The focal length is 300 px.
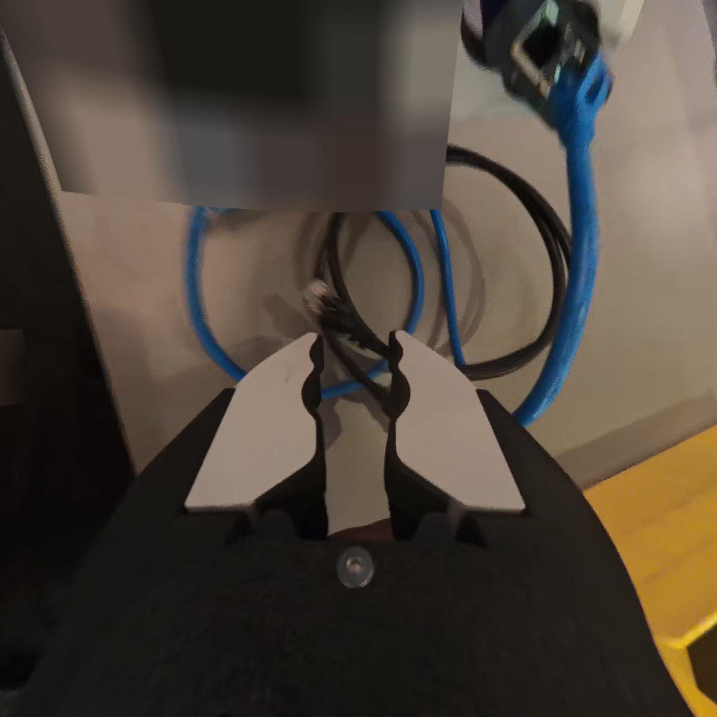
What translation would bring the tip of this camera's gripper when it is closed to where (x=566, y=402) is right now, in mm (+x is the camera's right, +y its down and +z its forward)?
(162, 44, 89)

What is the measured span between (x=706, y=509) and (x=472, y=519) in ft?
0.68

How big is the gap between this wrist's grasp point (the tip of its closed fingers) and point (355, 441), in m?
0.08

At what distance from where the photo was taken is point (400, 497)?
2.88 inches

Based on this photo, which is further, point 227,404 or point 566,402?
point 566,402

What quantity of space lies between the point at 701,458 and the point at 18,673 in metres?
0.47

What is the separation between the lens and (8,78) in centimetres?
15.5

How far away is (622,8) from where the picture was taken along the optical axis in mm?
101

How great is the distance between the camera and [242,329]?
0.18 metres

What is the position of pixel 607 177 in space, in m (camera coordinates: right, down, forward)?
(0.213, -0.155, 0.257)

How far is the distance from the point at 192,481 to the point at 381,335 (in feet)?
0.49

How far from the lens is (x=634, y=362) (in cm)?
25.1

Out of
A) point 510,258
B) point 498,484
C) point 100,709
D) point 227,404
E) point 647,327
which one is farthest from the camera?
point 647,327

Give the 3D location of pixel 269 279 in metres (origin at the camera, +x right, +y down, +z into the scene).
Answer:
(-0.055, -0.048, 0.184)

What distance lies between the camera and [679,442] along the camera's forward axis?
257mm

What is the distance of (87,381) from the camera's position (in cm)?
16.0

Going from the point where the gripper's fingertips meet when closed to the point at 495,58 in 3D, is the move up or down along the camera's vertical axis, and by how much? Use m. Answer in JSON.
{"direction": "up", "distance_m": 0.096}

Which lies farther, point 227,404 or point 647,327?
point 647,327

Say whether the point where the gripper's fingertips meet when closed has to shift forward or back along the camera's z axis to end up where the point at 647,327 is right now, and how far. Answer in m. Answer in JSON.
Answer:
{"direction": "forward", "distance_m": 0.114}

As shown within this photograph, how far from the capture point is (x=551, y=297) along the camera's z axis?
23.5 centimetres

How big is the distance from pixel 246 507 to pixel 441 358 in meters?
0.08

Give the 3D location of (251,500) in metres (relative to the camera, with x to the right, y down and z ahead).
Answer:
(-0.022, 0.030, 0.063)

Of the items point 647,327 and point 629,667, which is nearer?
point 629,667

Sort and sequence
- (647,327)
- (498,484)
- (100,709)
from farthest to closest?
(647,327) > (498,484) > (100,709)

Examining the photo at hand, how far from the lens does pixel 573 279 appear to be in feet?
0.31

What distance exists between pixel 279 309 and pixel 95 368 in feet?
0.33

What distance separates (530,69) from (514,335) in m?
0.16
